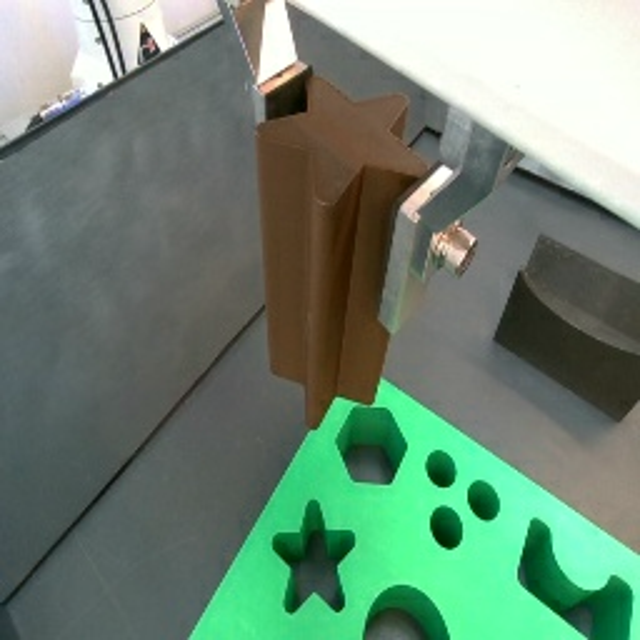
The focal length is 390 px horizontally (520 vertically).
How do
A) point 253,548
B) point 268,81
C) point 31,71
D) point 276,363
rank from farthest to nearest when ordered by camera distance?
point 31,71
point 253,548
point 276,363
point 268,81

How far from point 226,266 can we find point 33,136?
18.3 cm

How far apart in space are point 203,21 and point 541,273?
0.872m

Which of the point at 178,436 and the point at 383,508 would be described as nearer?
the point at 383,508

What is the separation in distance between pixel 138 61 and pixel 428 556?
1.793ft

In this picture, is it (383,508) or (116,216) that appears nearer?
(383,508)

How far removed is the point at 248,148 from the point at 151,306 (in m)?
0.166

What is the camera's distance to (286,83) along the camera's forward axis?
13.8cm

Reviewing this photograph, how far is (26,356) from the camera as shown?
30.8cm

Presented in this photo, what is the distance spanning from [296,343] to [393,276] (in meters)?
0.056

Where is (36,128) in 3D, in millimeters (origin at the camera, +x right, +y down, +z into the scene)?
(-242, -128, 340)

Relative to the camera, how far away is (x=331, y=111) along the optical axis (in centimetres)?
13.2

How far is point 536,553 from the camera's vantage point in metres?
0.276

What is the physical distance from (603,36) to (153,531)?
0.353 meters

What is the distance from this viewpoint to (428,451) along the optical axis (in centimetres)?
29.1

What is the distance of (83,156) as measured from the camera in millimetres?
337

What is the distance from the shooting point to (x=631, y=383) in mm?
325

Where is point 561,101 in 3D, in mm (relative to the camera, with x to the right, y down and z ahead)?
(40, -27, 62)

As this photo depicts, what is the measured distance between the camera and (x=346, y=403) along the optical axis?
31.4 centimetres

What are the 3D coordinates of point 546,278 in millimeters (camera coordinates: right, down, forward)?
(253, -36, 420)

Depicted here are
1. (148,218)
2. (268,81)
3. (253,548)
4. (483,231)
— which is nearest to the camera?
(268,81)

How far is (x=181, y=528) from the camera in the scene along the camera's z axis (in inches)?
12.58

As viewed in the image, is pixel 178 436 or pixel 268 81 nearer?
pixel 268 81
